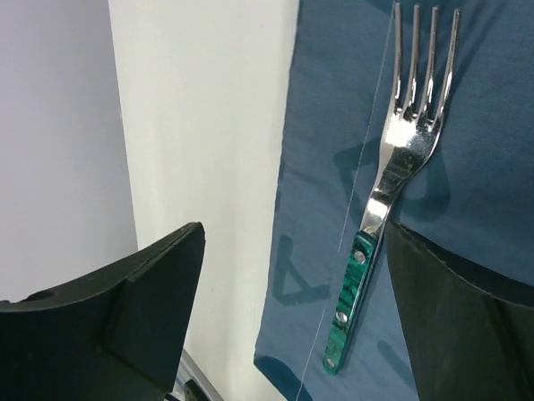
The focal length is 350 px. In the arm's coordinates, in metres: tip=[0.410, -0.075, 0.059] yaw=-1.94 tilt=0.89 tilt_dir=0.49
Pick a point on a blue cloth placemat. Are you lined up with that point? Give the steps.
Blue cloth placemat: at (490, 198)
Spot straight below the gripper: (350, 203)
Error right in the picture ≈ 0.063 m
Error up in the picture ≈ 0.020 m
Picture right, in the arm's axes = (cos(yaw), sin(yaw)) = (cos(-1.94), sin(-1.94)) = (-0.361, -0.933)
Picture up, in the arm's axes = (-sin(yaw), cos(yaw)) = (0.933, -0.361)
Move = error right * picture right + error up * picture up = 0.063 * (-0.361, -0.933) + 0.020 * (0.933, -0.361) = (-0.004, -0.066) m
New position = tip + move = (0.410, -0.075) + (-0.004, -0.066) = (0.406, -0.141) m
Distance to move = sqrt((-0.004)^2 + (-0.066)^2) = 0.066 m
Lined up (within 0.02 m)? 0.066 >= 0.02, so no
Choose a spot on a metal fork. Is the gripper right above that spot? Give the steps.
Metal fork: at (410, 132)
Spot straight below the gripper: (350, 203)
Error right in the picture ≈ 0.029 m
Error up in the picture ≈ 0.040 m
Picture right, in the arm's axes = (cos(yaw), sin(yaw)) = (cos(-1.94), sin(-1.94)) = (-0.361, -0.933)
Picture up, in the arm's axes = (-sin(yaw), cos(yaw)) = (0.933, -0.361)
Move = error right * picture right + error up * picture up = 0.029 * (-0.361, -0.933) + 0.040 * (0.933, -0.361) = (0.027, -0.041) m
New position = tip + move = (0.410, -0.075) + (0.027, -0.041) = (0.437, -0.116) m
Distance to move = sqrt(0.027^2 + (-0.041)^2) = 0.049 m
Lined up (within 0.02 m)? 0.049 >= 0.02, so no
